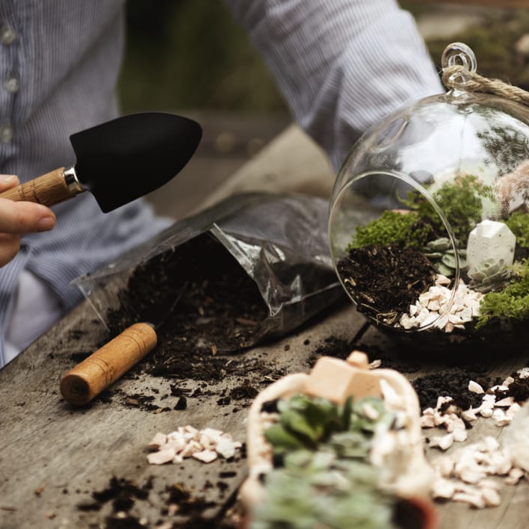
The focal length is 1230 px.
The segment joining the black garden trowel seen at 118,161 and the glass terrarium globe seen at 462,220 has a length of 24.5 centimetres.
The distance separating the bag of soil seen at 223,276 and the clear plastic bag seen at 258,252 is roughly 4.9 centimetres.
Point 347,23 sits 111.6 centimetres from the camera.
In this image, the depth of the clear plastic bag seen at 258,252 is roughly 97.0 centimetres.
Measured from the camera, the bag of soil seen at 223,276 is 100.2 centimetres away.
